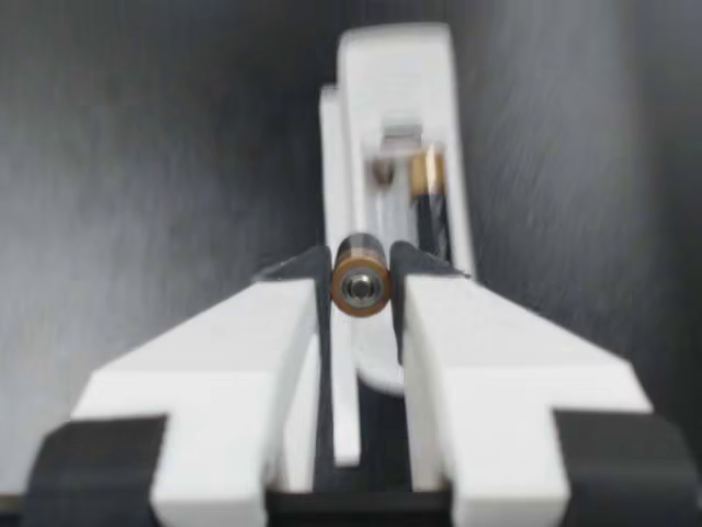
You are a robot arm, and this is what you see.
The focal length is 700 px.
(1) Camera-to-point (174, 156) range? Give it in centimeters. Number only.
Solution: 29.9
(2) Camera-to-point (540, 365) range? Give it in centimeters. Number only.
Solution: 6.8
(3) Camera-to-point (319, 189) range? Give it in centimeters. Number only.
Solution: 29.1
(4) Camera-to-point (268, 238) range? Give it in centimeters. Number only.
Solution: 28.4
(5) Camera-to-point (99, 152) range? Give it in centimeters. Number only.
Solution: 30.1
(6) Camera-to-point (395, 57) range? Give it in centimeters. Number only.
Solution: 27.8
